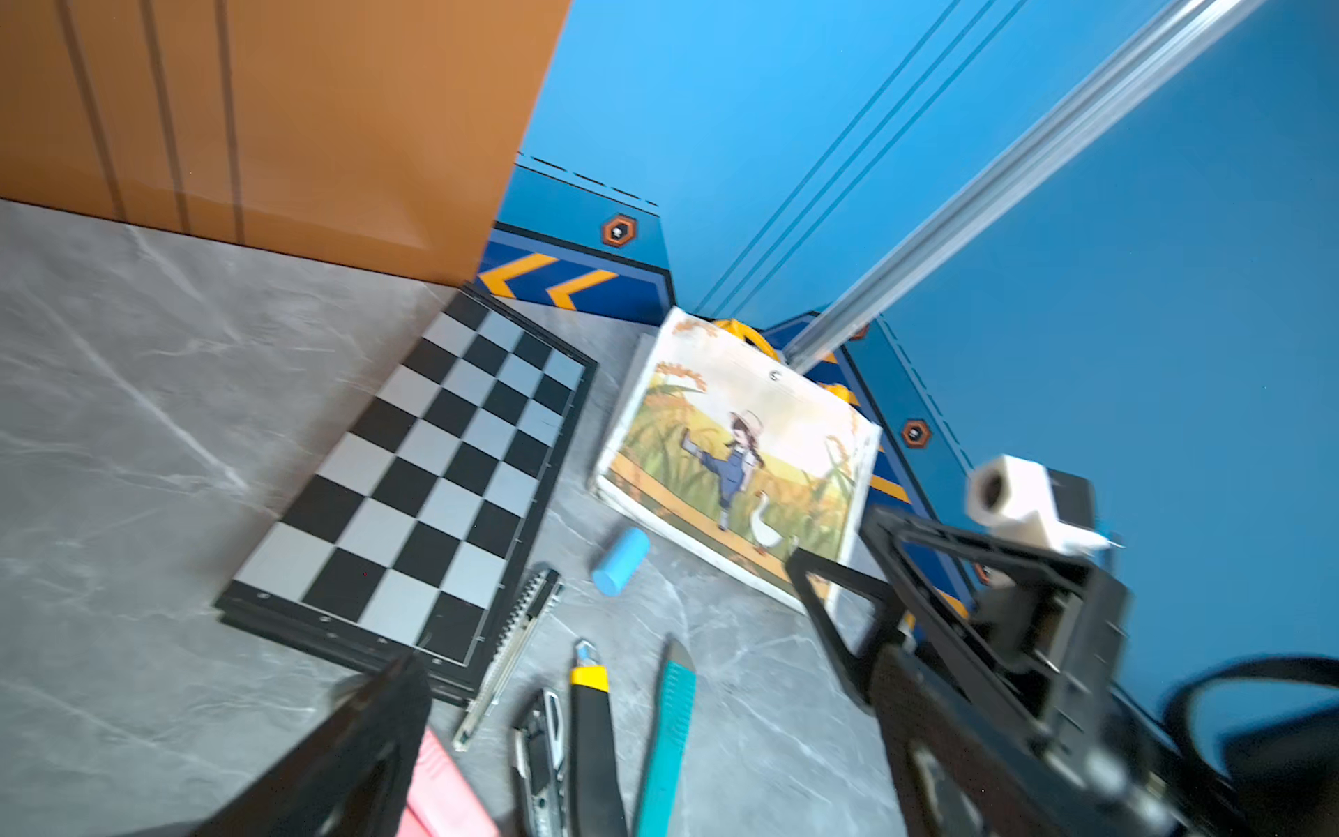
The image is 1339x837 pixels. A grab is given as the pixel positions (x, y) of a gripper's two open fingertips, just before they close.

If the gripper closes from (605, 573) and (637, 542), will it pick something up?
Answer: No

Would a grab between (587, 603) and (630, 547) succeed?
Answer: No

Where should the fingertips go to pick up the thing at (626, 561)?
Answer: [[600, 541], [637, 582]]

